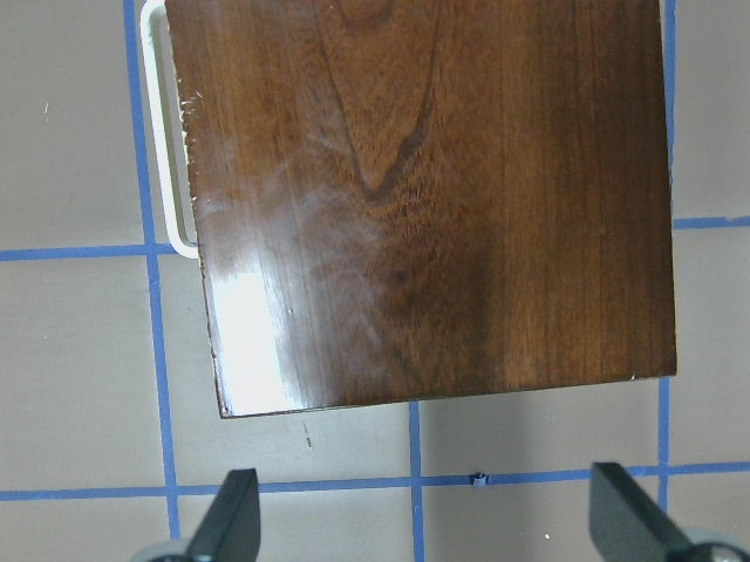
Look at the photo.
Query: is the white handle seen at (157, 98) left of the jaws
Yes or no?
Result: yes
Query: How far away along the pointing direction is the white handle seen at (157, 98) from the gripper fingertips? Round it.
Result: 20 centimeters more.
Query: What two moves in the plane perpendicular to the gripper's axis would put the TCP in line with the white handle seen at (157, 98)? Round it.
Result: Move 15 centimeters left and 15 centimeters up.
